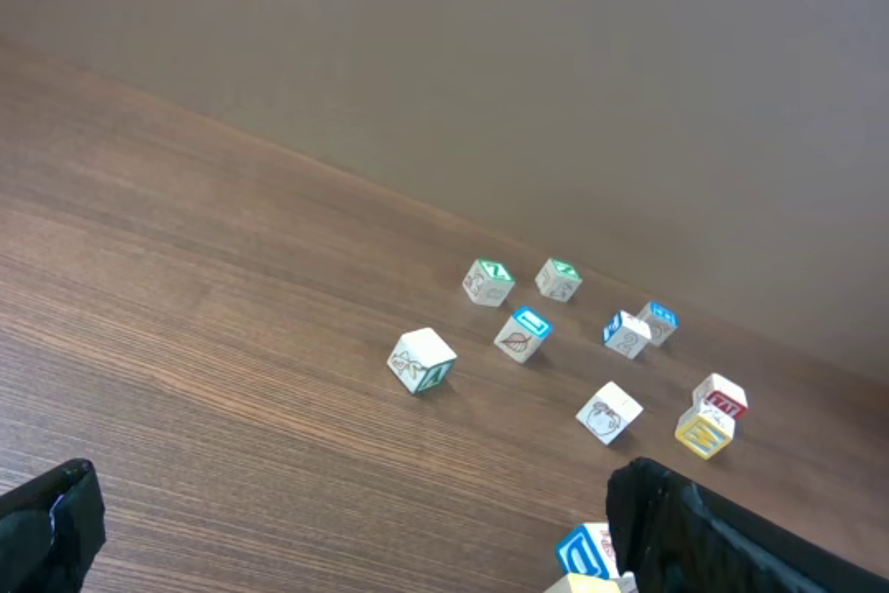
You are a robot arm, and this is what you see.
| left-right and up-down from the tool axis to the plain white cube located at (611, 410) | 18.1 centimetres right, 17.5 centimetres down |
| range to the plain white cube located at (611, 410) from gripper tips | 35.1 centimetres |
